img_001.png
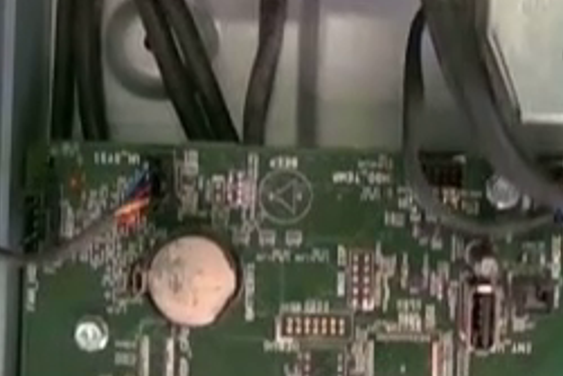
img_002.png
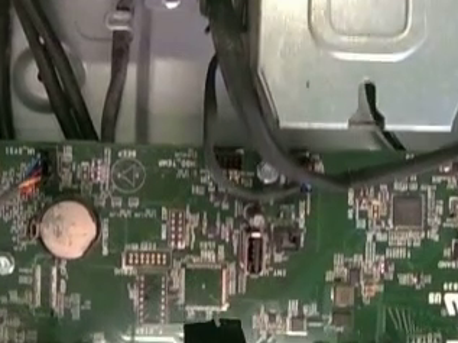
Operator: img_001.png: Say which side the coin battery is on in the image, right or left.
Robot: left
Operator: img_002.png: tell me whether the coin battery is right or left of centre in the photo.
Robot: left
